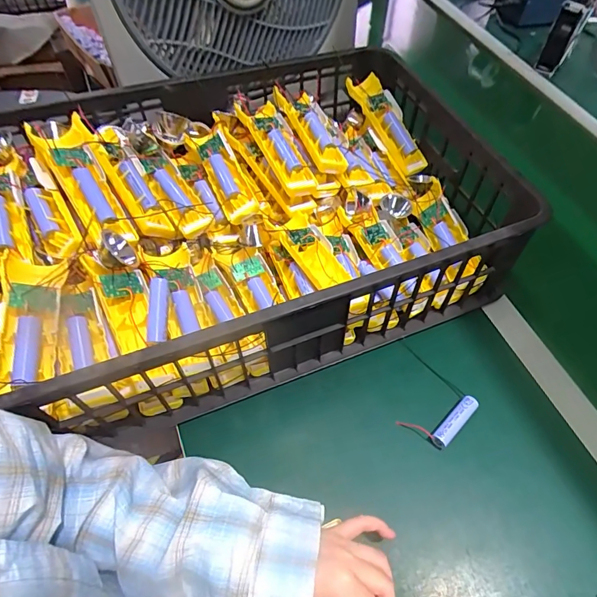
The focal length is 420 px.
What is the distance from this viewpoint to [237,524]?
0.32m

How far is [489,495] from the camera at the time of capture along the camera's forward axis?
388 millimetres

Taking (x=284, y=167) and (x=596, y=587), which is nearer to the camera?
(x=596, y=587)

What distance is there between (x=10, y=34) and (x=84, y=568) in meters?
1.61

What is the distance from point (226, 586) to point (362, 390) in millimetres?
237

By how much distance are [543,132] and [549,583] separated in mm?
1044

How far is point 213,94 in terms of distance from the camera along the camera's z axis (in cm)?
60.2

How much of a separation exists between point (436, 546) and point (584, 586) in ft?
0.45

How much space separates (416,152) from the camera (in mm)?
620

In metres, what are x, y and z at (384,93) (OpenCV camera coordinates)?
(0.128, -0.290, 0.641)

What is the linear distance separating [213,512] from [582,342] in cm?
58.2

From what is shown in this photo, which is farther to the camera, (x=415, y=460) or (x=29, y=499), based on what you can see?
(x=415, y=460)

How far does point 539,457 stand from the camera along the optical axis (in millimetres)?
407

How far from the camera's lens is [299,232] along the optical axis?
49.6 centimetres

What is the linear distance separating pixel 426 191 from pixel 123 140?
1.290 feet

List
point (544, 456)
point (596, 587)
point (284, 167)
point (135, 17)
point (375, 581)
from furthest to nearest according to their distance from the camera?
point (135, 17)
point (284, 167)
point (544, 456)
point (596, 587)
point (375, 581)

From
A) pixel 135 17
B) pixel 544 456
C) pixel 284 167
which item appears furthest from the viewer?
pixel 135 17

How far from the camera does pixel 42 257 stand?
469mm

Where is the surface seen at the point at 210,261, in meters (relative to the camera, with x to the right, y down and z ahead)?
(-0.100, -0.039, 0.512)

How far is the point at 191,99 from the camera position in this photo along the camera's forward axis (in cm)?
59.8

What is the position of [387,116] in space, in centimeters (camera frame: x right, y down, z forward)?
(13.1, -25.6, 63.1)

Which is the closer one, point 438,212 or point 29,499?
point 29,499

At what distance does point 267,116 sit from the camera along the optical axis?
1.926 feet
